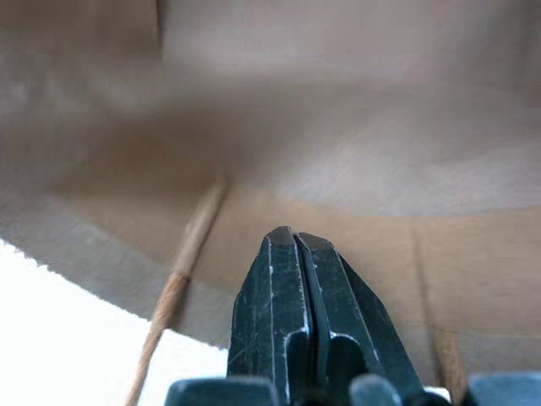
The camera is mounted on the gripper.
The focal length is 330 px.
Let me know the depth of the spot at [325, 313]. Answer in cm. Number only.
6.3
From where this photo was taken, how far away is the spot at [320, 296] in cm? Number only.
6.6
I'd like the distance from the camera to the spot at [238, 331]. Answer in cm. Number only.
6.4
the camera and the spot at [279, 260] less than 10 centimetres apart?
yes
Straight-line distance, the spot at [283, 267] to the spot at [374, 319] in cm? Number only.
2.1
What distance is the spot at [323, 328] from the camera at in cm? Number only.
6.0
